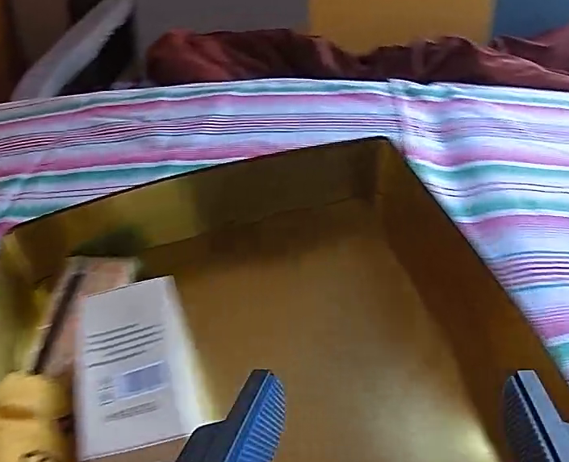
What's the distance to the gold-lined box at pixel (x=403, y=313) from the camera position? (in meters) Around 0.282 meters.
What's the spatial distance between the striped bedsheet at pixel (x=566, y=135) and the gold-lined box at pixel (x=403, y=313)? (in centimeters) Around 27.6 centimeters.
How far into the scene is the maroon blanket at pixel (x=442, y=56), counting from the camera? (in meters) Around 0.500 meters.
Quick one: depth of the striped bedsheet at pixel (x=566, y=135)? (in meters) Around 0.413 meters.
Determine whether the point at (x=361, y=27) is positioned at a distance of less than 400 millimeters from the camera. No.
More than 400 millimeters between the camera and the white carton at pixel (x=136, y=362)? No.
